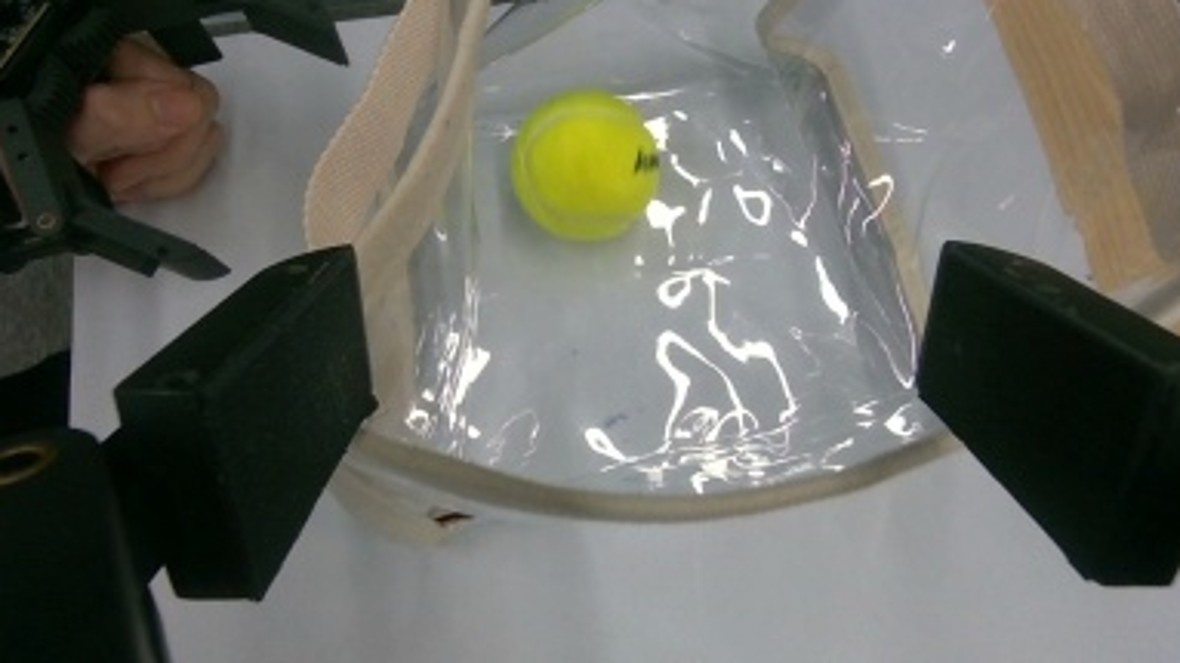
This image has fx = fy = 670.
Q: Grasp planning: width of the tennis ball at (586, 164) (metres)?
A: 0.067 m
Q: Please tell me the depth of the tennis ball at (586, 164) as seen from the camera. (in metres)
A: 0.286 m
